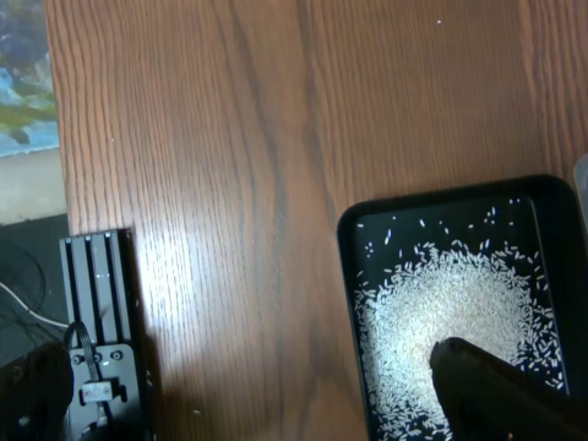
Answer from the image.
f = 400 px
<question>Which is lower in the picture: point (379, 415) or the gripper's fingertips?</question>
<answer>Point (379, 415).</answer>
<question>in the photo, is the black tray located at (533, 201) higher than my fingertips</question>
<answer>Yes.</answer>
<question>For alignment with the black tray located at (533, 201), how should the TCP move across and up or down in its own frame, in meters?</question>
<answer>Right by 0.243 m, then down by 0.061 m.</answer>
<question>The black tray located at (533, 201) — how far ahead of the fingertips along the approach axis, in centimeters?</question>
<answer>24.0 cm.</answer>
